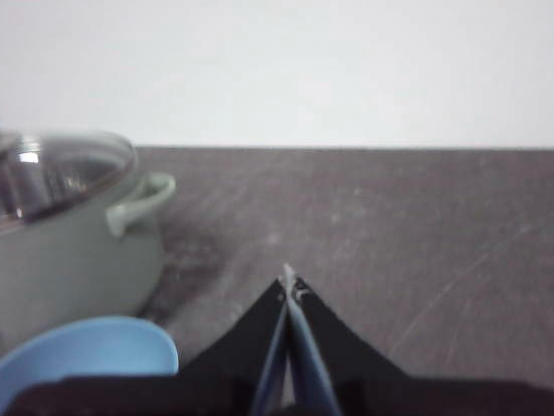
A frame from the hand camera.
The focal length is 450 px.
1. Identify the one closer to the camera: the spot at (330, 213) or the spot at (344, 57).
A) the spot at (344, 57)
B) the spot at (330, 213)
B) the spot at (330, 213)
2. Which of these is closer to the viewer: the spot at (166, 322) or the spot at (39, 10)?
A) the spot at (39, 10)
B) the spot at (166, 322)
B) the spot at (166, 322)
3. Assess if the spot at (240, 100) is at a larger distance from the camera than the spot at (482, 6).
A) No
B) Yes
B) Yes
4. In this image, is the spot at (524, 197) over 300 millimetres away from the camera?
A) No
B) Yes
B) Yes
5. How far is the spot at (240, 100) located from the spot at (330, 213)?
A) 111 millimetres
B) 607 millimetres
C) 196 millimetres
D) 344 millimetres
D) 344 millimetres
